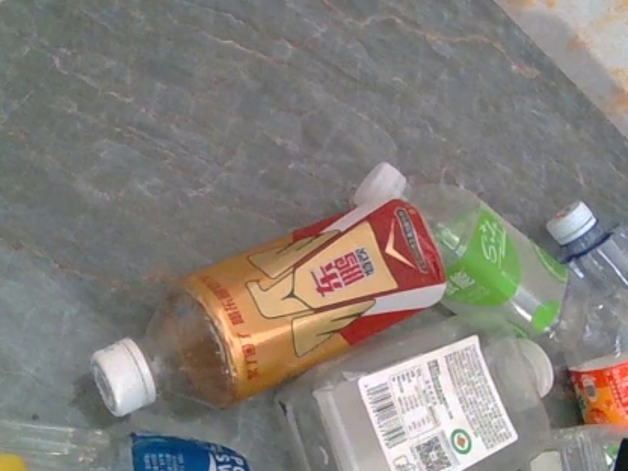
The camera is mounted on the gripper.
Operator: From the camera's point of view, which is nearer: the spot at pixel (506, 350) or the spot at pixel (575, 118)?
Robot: The spot at pixel (506, 350)
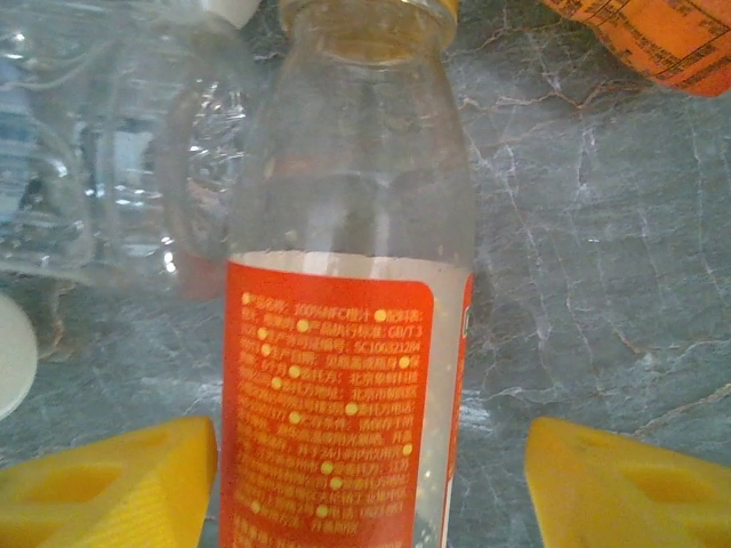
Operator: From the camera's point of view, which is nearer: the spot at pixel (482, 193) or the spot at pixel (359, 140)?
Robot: The spot at pixel (359, 140)
